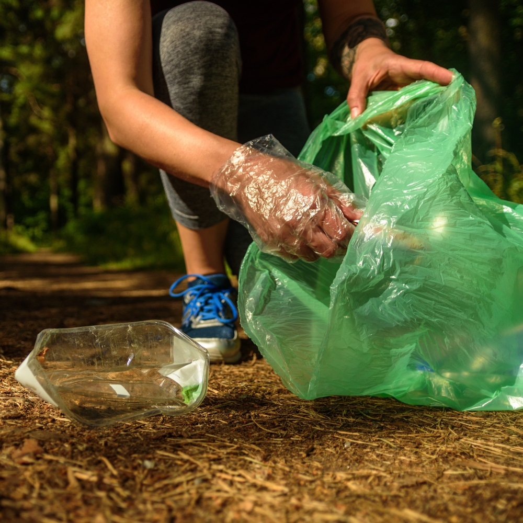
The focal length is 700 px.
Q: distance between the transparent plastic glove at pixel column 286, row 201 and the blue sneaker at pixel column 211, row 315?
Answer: About 26.8 cm
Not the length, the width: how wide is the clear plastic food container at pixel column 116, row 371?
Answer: About 10.6 cm
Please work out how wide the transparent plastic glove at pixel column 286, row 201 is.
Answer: About 10.5 cm
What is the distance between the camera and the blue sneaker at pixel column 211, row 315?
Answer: About 95.3 cm
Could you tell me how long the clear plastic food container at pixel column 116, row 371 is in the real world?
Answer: About 21.0 cm
